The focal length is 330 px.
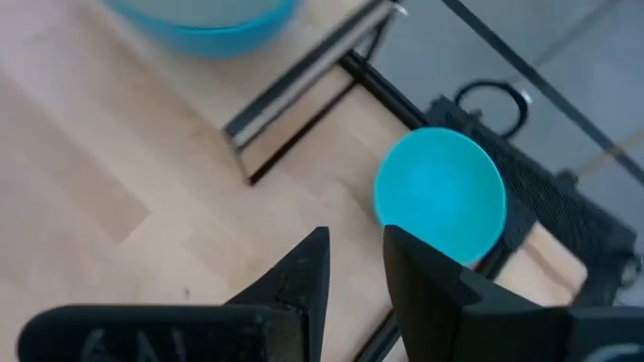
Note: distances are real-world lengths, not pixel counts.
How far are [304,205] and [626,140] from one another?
188.8cm

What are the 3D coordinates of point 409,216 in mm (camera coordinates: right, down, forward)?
(103, 39, 389)

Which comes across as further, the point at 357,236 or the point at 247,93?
the point at 357,236

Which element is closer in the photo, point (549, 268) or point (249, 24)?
point (249, 24)

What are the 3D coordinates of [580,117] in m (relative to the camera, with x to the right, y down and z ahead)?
(1.219, -0.319, 1.527)

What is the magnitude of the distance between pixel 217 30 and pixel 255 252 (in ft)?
0.829

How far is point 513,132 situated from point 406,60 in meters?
0.538

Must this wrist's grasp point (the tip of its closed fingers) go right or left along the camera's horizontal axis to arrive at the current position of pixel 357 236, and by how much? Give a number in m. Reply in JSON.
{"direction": "right", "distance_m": 0.032}

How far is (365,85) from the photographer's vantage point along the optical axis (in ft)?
1.435

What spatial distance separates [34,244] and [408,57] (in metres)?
1.432

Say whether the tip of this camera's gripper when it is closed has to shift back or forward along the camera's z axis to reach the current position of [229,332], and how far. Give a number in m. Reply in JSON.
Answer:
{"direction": "back", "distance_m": 0.074}

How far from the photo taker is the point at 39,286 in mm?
339

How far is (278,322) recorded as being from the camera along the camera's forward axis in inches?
1.55

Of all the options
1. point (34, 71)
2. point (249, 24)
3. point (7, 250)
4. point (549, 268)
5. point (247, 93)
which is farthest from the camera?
point (549, 268)

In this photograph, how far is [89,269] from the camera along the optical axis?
1.144 feet

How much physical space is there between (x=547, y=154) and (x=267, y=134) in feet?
4.990

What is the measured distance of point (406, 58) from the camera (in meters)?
1.433

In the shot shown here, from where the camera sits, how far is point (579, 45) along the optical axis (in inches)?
63.04

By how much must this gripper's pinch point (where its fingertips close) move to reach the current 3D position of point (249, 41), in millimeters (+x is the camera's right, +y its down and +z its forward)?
(-60, -113, 106)

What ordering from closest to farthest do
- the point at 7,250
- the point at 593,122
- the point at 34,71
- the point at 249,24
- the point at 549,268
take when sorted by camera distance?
the point at 249,24 < the point at 7,250 < the point at 34,71 < the point at 549,268 < the point at 593,122

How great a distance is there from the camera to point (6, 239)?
1.119ft

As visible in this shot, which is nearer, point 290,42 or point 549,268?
point 290,42

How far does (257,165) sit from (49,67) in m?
0.267

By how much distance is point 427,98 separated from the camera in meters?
1.417

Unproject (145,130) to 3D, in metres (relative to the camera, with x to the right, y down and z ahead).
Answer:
(-0.211, -0.064, 0.384)

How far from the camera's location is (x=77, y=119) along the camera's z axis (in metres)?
0.374

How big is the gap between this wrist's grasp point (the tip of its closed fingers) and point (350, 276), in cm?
29.9
